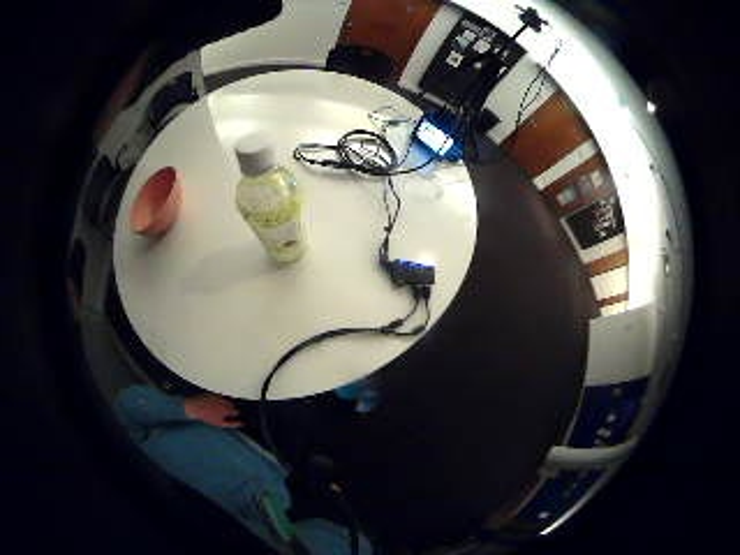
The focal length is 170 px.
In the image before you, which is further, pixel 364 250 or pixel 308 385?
pixel 364 250

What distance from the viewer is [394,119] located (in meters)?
0.501

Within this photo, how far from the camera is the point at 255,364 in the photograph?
0.696 ft

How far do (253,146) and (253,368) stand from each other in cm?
28.9

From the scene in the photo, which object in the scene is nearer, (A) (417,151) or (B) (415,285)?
(B) (415,285)

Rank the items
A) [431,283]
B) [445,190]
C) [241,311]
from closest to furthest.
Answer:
[241,311] < [431,283] < [445,190]

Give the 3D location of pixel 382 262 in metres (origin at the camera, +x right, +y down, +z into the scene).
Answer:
(0.013, -0.009, 0.312)

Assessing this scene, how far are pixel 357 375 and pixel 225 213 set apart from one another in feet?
1.262

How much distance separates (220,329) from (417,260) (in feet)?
1.242

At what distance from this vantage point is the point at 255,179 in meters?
0.112

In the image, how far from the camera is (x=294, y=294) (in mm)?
266

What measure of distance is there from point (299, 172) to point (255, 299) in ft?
0.926

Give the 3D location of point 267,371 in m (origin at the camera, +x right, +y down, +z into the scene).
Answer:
(-0.167, 0.160, 0.215)

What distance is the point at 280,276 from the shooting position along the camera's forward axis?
0.876 ft

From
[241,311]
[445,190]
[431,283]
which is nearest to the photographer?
[241,311]

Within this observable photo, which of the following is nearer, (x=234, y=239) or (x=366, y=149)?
(x=234, y=239)

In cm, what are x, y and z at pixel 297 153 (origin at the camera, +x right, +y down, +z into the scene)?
(-18.6, -27.1, 34.6)

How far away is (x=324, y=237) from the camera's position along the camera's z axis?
0.314 meters

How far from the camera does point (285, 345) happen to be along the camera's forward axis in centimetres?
23.7

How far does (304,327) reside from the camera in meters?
0.255

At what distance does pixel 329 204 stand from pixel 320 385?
0.330 meters

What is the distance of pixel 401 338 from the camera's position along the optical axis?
30.1 centimetres

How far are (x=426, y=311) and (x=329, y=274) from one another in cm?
19.7
